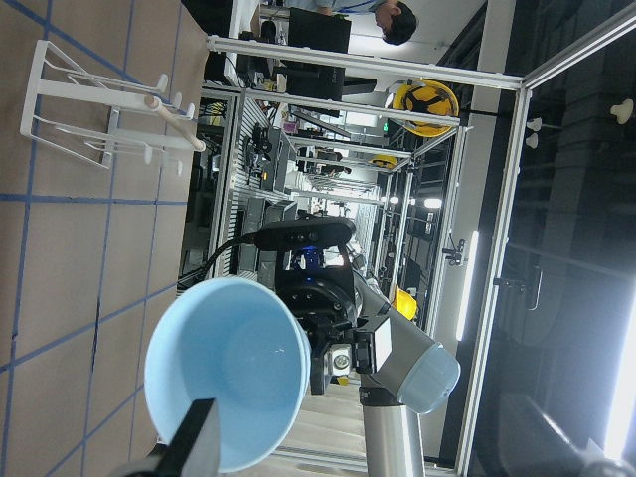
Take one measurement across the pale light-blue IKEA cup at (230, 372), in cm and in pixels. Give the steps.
Physical span ≈ 7.5 cm
Endpoints: (155, 330), (298, 410)
Span in the image = √((298 − 155)² + (410 − 330)²) = 164 px
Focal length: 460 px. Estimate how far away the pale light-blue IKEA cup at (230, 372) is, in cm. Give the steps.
Distance from the camera = focal length × physical span / span in the image = 460 × 7.5 / 164 = 21.0 cm
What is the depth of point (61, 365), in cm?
78.9
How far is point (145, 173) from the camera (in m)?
1.03
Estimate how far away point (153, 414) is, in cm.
19.1
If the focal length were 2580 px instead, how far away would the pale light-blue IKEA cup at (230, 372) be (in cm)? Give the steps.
Distance from the camera = focal length × physical span / span in the image = 2580 × 7.5 / 164 = 118.0 cm
